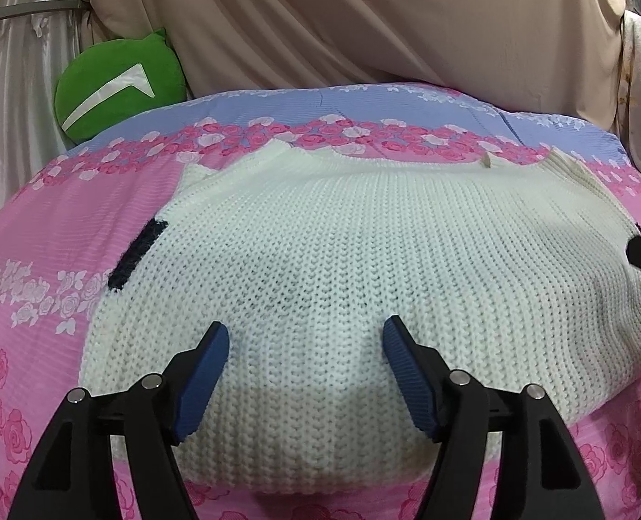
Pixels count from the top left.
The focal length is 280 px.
the spot at pixel 326,321 range from camera: 0.114 m
the spot at pixel 501,78 camera depth: 0.424 m
further back: the spot at pixel 286,490 or the spot at pixel 400,77: the spot at pixel 400,77
